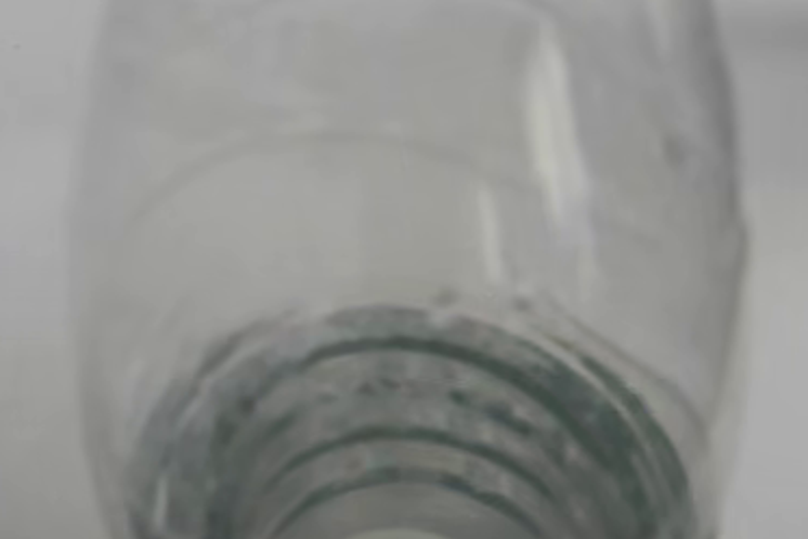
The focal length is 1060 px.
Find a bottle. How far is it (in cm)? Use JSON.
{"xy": [408, 224], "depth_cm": 29.4}
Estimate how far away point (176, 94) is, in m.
0.352
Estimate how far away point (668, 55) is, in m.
0.381
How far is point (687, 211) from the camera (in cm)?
30.3
